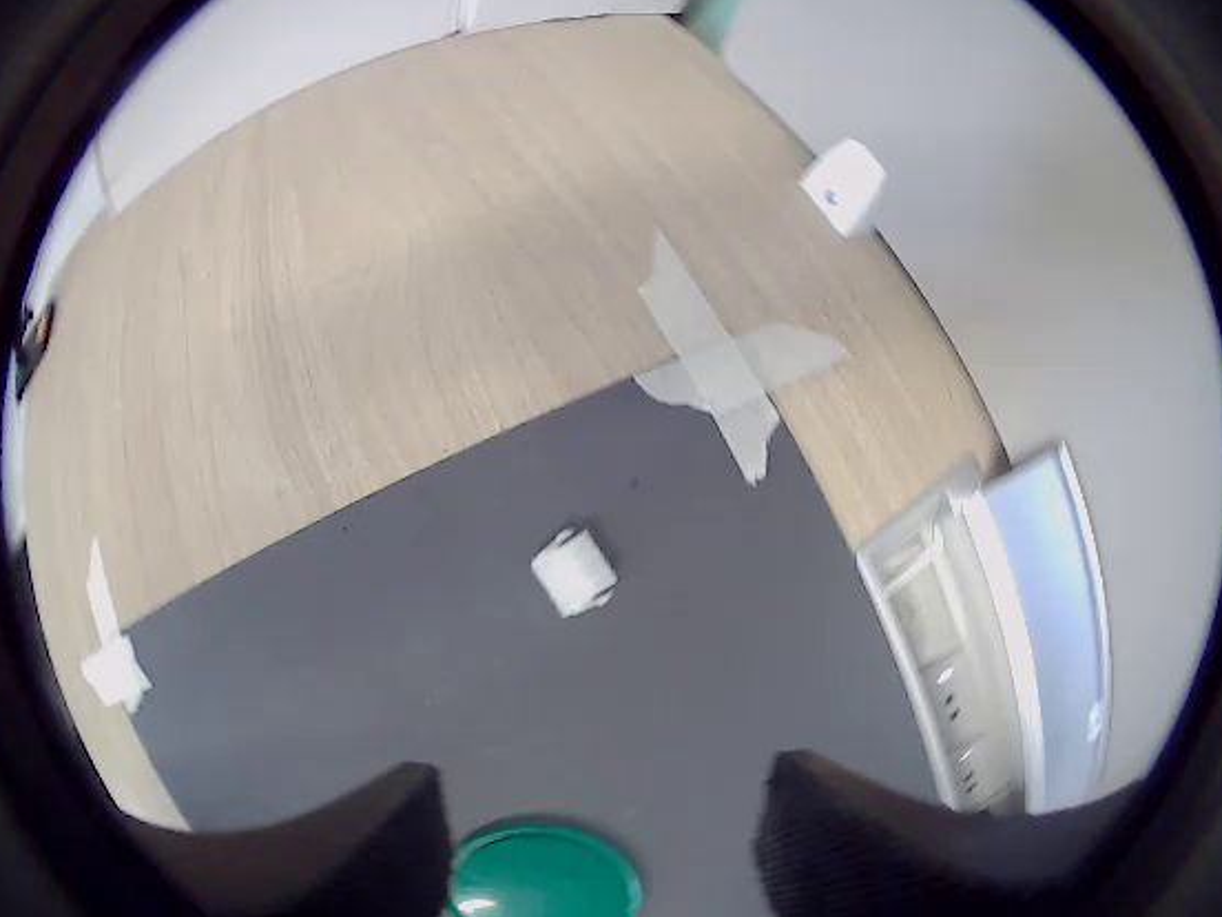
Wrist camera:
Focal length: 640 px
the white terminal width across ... 27 mm
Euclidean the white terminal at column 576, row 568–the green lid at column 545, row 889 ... 151 mm
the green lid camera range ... 197 mm
